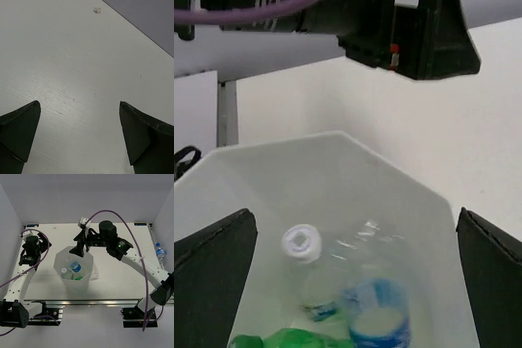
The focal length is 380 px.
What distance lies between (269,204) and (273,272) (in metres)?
0.08

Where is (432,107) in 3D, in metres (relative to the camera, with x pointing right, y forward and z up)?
(0.137, 0.607, 0.109)

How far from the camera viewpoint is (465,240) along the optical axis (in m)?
0.13

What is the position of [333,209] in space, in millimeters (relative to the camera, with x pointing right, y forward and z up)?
(-12, 313, -29)

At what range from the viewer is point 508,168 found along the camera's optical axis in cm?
53.3

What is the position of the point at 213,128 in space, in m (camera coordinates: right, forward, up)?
(-0.223, 0.639, 0.076)

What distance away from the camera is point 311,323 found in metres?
0.38

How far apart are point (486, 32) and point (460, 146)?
0.26 metres

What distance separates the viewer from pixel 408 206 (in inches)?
9.96

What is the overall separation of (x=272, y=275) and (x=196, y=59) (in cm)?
49.7

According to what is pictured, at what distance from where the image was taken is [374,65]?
0.974 ft

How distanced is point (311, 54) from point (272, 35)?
8.4 cm

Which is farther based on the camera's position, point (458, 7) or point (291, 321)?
point (291, 321)

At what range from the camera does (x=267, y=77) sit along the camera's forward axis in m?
0.69

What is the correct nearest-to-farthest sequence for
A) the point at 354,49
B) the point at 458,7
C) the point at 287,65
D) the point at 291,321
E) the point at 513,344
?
the point at 513,344 < the point at 458,7 < the point at 354,49 < the point at 291,321 < the point at 287,65

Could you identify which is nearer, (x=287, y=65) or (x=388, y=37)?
(x=388, y=37)

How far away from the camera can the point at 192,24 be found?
0.21 m

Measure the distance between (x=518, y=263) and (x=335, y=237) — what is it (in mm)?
268

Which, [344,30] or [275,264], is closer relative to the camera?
[344,30]

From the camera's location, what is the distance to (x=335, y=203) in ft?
1.00

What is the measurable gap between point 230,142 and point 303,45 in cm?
22.7

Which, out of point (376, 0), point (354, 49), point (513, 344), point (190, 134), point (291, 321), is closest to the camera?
point (513, 344)

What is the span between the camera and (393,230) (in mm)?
294
